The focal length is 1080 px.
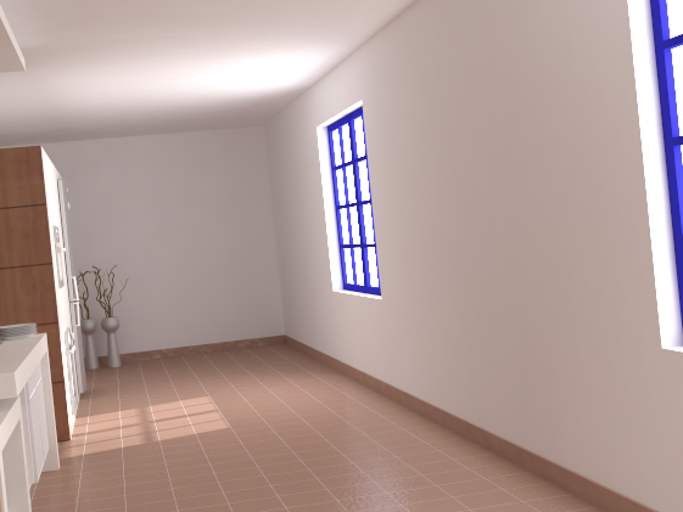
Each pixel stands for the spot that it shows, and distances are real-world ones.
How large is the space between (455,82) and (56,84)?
11.4 feet

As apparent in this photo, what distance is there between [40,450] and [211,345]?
6536mm

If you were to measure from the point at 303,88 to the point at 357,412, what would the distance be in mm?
3337

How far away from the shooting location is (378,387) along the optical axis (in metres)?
8.05

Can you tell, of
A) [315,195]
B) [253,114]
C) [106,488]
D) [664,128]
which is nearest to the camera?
[664,128]

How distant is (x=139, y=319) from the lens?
39.3 ft

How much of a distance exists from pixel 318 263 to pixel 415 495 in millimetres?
5127

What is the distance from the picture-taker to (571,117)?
4.33 meters

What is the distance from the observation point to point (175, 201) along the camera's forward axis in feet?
39.6

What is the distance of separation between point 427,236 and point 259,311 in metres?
6.06

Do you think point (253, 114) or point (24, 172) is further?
point (253, 114)

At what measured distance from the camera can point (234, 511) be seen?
16.2ft

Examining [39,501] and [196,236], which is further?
[196,236]

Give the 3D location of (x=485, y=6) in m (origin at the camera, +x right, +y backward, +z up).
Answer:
(0.68, -5.13, 1.19)

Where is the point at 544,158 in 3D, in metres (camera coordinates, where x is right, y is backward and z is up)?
(0.87, -4.63, 0.42)

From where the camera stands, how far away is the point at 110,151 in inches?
469

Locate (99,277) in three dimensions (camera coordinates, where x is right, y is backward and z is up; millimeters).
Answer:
(-2592, -11498, -234)

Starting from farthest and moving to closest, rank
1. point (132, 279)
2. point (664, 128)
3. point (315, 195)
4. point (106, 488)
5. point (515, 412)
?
point (132, 279), point (315, 195), point (106, 488), point (515, 412), point (664, 128)

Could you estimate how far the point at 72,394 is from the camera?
7769 mm

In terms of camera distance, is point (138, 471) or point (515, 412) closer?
point (515, 412)

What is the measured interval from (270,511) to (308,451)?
1253mm

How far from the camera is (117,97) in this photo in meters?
8.83

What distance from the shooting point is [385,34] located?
22.6 ft
